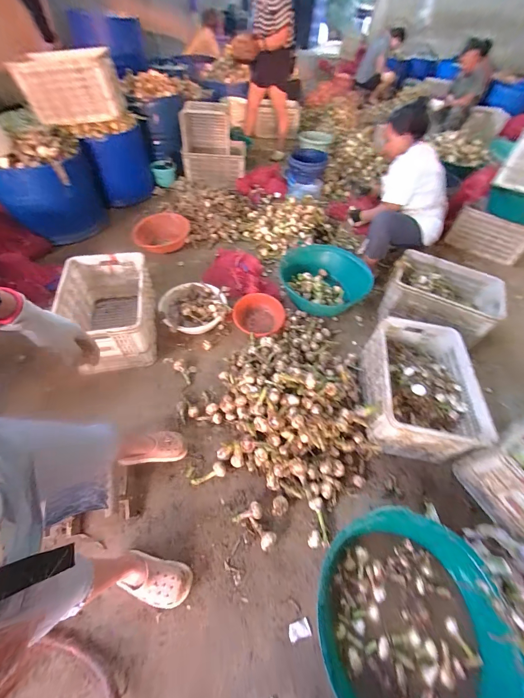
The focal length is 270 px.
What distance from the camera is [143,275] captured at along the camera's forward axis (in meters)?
1.478

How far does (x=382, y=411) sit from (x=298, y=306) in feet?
2.787

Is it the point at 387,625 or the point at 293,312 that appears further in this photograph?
the point at 293,312

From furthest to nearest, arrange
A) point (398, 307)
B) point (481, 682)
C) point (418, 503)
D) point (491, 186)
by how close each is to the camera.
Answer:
point (491, 186)
point (398, 307)
point (418, 503)
point (481, 682)

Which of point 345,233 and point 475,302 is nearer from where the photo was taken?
point 475,302

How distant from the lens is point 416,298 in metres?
1.539

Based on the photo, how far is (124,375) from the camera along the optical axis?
4.742ft

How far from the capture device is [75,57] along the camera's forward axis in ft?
5.566

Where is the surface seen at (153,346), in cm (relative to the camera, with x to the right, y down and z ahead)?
(-59.4, -1.4, 149.7)

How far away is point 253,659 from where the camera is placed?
2.845ft

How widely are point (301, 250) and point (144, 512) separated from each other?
5.563 feet

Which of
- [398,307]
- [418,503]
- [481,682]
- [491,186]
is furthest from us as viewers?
[491,186]

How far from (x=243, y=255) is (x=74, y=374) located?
1.295 metres

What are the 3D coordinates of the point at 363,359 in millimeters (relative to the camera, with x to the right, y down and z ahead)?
(519, 54, 1403)

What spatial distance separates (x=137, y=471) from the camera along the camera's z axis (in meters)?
1.097

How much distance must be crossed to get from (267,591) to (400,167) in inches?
87.74

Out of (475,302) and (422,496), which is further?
(475,302)

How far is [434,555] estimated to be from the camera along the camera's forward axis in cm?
97.0

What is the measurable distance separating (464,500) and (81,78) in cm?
320.3

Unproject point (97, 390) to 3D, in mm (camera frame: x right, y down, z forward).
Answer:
(-822, 208, 1375)

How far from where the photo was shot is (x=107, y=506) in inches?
34.63

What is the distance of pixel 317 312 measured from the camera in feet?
5.422

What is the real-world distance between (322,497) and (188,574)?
547mm
